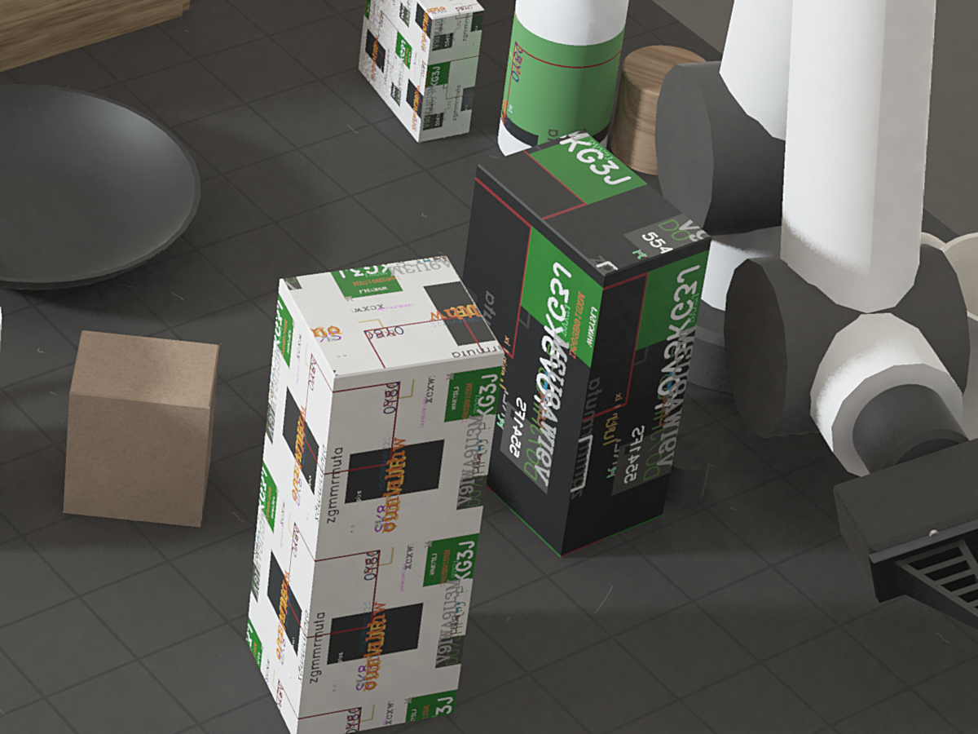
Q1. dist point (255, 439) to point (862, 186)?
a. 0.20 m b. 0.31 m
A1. b

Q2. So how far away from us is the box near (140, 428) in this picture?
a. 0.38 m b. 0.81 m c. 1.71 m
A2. c

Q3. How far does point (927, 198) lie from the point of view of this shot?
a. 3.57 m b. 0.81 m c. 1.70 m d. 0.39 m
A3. a

